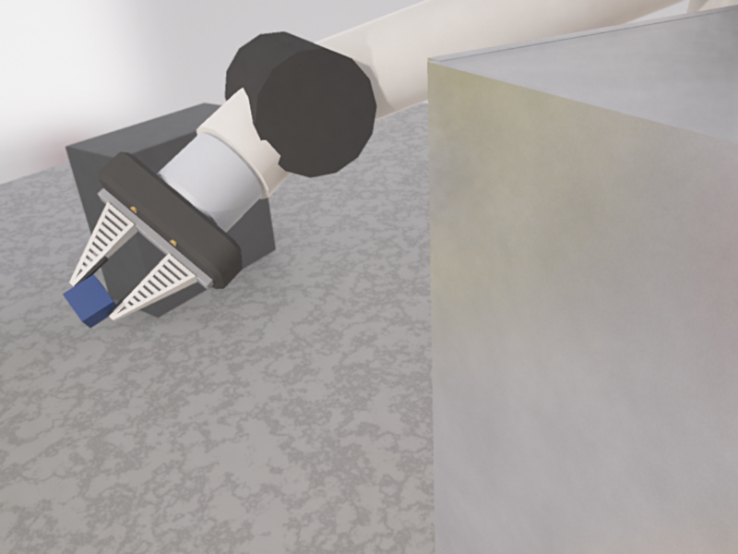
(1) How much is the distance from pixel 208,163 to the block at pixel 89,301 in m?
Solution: 0.12 m
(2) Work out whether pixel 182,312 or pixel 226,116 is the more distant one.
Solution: pixel 182,312
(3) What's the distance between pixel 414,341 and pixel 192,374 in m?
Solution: 0.82 m
